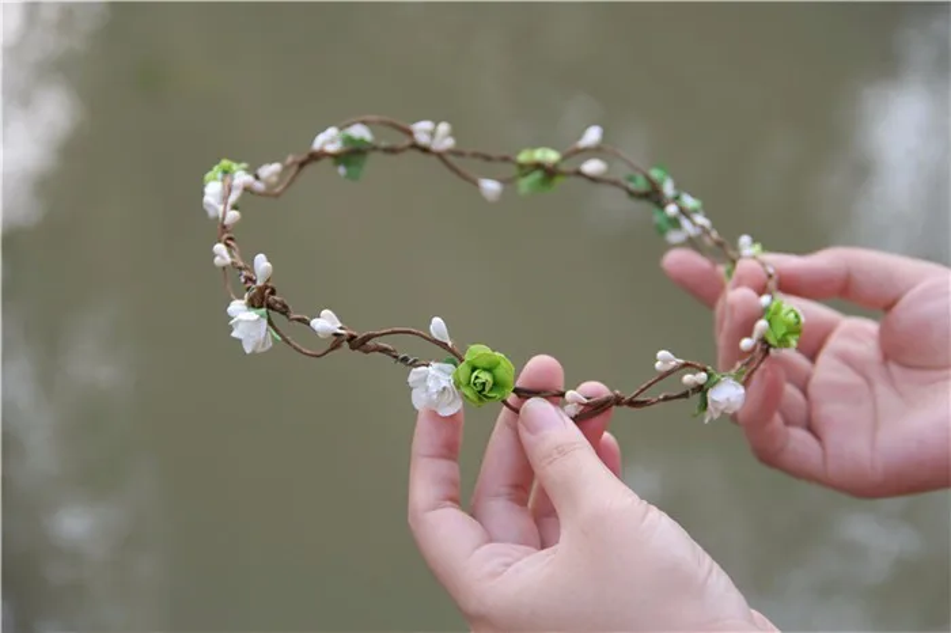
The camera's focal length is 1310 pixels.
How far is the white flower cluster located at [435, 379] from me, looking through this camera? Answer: 34.7 cm
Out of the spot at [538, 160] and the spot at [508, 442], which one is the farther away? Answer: The spot at [538, 160]
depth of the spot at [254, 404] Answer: 51.5 cm
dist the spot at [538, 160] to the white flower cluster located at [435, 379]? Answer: 13.9 cm
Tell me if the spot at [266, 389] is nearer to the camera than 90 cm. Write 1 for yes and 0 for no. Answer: 1
